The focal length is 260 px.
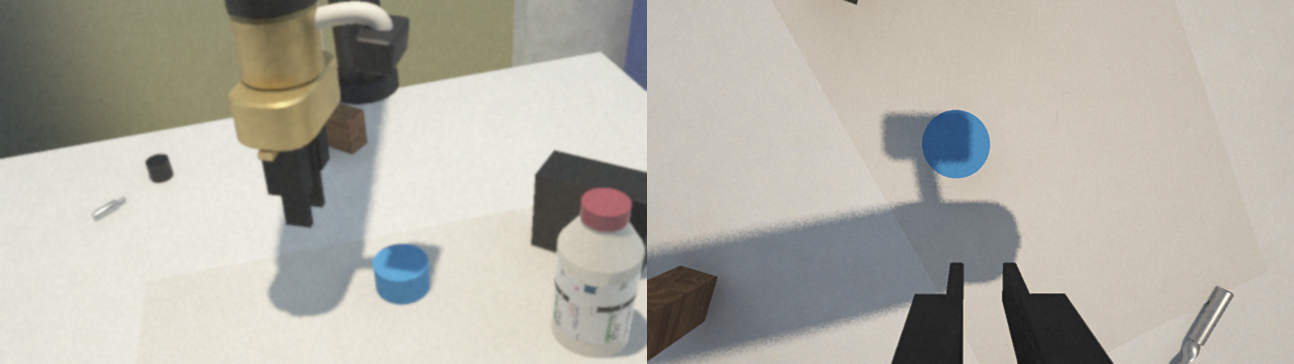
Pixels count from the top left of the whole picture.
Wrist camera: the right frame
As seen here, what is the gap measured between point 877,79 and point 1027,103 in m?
0.114

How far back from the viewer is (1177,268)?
229mm

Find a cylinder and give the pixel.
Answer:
[955, 143]

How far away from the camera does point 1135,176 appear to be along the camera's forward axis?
0.707 ft

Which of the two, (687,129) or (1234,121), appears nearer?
(687,129)

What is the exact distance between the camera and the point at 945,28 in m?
0.191

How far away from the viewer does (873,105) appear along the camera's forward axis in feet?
0.641

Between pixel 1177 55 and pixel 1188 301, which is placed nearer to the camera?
pixel 1177 55

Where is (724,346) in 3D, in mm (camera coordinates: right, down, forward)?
(-200, 133, 213)

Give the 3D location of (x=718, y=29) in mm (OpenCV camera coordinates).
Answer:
(-176, -106, 183)

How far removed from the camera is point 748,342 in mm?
214

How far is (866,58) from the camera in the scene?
0.191 m

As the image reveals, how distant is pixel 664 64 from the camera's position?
18.4cm

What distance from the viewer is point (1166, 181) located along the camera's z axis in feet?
0.714

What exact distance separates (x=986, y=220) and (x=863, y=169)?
0.104 meters

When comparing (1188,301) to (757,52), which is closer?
(757,52)

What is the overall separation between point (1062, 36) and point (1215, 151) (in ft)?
0.520

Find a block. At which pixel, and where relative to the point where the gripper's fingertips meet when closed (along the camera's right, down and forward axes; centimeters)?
(675, 306), offset (-20.4, 3.1, 4.0)

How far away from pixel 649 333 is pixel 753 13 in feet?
0.716
